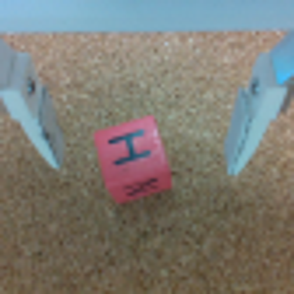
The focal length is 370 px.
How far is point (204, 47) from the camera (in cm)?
26.5
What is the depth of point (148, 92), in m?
0.255
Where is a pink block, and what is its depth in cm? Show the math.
Location: (134, 162)
Edge pixels: (104, 168), (161, 151)
Span in the image = √((161 − 104)² + (168 − 151)²) = 59 px
Actual span ≈ 3.0 cm
Depth = focal length × actual span / span in the image = 370 × 3.0 / 59 = 18.8 cm
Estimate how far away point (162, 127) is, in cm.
24.3
